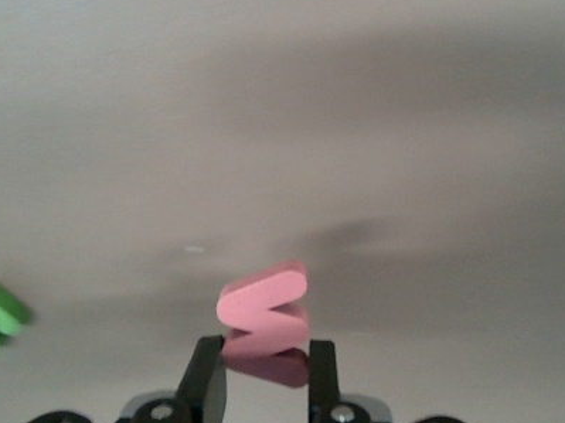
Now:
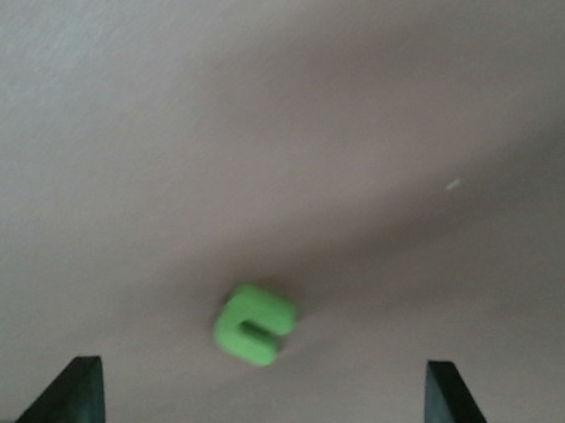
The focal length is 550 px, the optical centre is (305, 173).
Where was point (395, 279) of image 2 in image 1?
[121, 315]
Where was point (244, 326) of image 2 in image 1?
out of view
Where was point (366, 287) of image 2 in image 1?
[92, 314]
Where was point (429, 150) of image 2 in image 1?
[177, 214]
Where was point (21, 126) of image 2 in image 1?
out of view
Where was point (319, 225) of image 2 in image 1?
[61, 248]
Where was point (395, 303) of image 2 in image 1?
[116, 336]
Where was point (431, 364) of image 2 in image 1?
on the gripper
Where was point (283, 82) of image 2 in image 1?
[56, 112]
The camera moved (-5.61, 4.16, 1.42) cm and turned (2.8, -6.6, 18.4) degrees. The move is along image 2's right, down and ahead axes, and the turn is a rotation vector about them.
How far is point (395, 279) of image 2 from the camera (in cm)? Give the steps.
Match in image 1: (121, 315)
Lens distortion: small
Corrected for the turn = (121, 315) rotated by (-2.8, 6.6, -18.4) degrees = (243, 380)
Shift in x = 243 − 395 = -152 px
Pixels from centre = 243 − 305 = -62 px
Depth = (focal length × move right − pixels from centre × move ahead) ÷ shift = (550 × (-5.61) − (-62) × 1.42) ÷ (-152) = (-3085.5 − (-88.04)) ÷ (-152) = -2997.46 ÷ (-152) = 19.7 cm
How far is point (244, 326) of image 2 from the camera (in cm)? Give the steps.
Match in image 1: out of view, so can't triangulate
Depth by eye ≈ 19.5 cm
